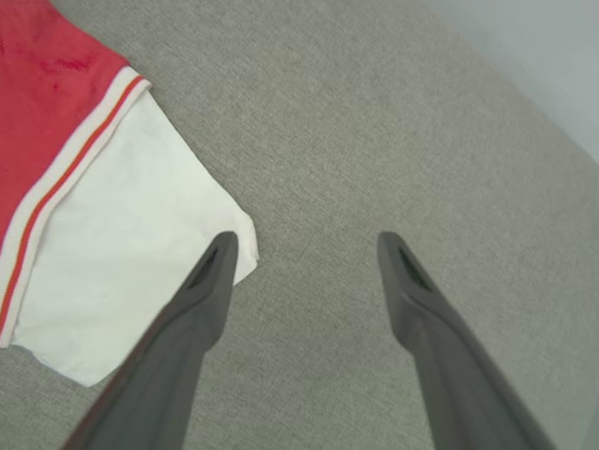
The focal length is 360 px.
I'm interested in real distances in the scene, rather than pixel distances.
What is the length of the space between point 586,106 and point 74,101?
55.9 cm

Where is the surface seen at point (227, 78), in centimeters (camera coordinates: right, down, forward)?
(-4.7, -9.5, 22.8)

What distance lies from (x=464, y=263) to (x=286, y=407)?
0.547 feet

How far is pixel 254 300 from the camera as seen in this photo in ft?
0.72

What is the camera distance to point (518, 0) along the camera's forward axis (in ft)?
1.25

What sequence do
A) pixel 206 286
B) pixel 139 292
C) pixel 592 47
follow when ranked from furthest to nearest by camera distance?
pixel 592 47 → pixel 139 292 → pixel 206 286

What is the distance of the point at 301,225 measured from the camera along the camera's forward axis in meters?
0.23

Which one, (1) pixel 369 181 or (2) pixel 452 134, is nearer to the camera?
(1) pixel 369 181

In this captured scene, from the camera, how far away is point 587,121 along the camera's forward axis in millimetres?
451

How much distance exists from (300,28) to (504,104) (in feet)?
0.65

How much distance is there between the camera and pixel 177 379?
0.07 metres

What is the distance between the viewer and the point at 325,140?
24.3 centimetres

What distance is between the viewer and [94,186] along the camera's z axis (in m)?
0.20

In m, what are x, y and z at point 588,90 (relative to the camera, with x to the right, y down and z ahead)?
(0.359, -0.167, 0.419)

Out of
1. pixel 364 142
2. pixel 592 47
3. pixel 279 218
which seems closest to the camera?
pixel 279 218

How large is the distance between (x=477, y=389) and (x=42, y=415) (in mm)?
226

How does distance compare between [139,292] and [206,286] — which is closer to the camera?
[206,286]

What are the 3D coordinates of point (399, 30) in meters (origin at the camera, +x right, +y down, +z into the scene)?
(0.082, -0.159, 0.283)

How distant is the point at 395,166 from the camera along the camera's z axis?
25.8 cm

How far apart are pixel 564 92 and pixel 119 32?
50.8 cm

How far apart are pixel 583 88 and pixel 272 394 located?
50.3 centimetres

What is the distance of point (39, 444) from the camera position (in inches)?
7.39

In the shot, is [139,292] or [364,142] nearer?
[139,292]
